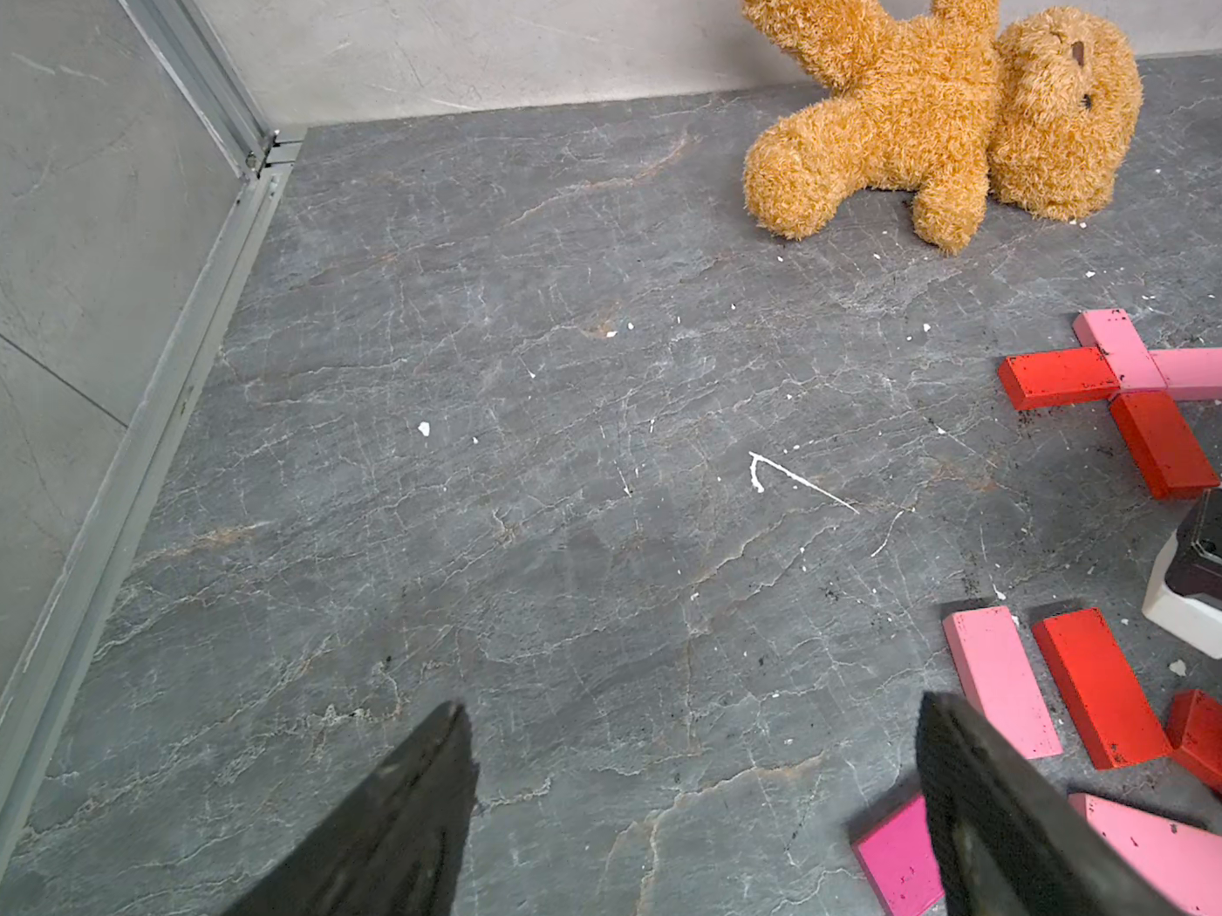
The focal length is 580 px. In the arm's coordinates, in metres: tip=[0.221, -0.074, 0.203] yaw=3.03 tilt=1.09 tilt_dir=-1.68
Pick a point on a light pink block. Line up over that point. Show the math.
Light pink block: at (982, 632)
Where the gripper would land: (701, 811)
Error right in the image ~ 0.134 m
Error up in the image ~ 0.065 m
Image right, in the arm's axes = (cos(yaw), sin(yaw)) = (cos(3.03), sin(3.03)) = (-0.994, 0.111)
Image up, in the arm's axes = (-sin(yaw), cos(yaw)) = (-0.111, -0.994)
Move = error right * image right + error up * image up = 0.134 * (-0.994, 0.111) + 0.065 * (-0.111, -0.994) = (-0.140, -0.050) m
Goal = tip + move = (0.221, -0.074) + (-0.140, -0.050) = (0.081, -0.124) m
Length of the move = sqrt((-0.140)**2 + (-0.050)**2) = 0.149 m
Lined up already (within 0.02 m)? 0.149 >= 0.02, so no
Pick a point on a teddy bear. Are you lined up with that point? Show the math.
Teddy bear: at (965, 112)
Where the gripper would land: (701, 811)
Error right in the image ~ 0.189 m
Error up in the image ~ 0.387 m
Image right, in the arm's axes = (cos(yaw), sin(yaw)) = (cos(3.03), sin(3.03)) = (-0.994, 0.111)
Image up, in the arm's axes = (-sin(yaw), cos(yaw)) = (-0.111, -0.994)
Move = error right * image right + error up * image up = 0.189 * (-0.994, 0.111) + 0.387 * (-0.111, -0.994) = (-0.231, -0.364) m
Goal = tip + move = (0.221, -0.074) + (-0.231, -0.364) = (-0.010, -0.438) m
Length of the move = sqrt((-0.231)**2 + (-0.364)**2) = 0.431 m
Lined up (within 0.02 m)? 0.431 >= 0.02, so no
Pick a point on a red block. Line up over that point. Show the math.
Red block: at (1116, 723)
Where the gripper would land: (701, 811)
Error right in the image ~ 0.183 m
Error up in the image ~ 0.029 m
Image right, in the arm's axes = (cos(yaw), sin(yaw)) = (cos(3.03), sin(3.03)) = (-0.994, 0.111)
Image up, in the arm's axes = (-sin(yaw), cos(yaw)) = (-0.111, -0.994)
Move = error right * image right + error up * image up = 0.183 * (-0.994, 0.111) + 0.029 * (-0.111, -0.994) = (-0.185, -0.009) m
Goal = tip + move = (0.221, -0.074) + (-0.185, -0.009) = (0.036, -0.083) m
Length of the move = sqrt((-0.185)**2 + (-0.009)**2) = 0.185 m
Lined up already (within 0.02 m)? 0.185 >= 0.02, so no
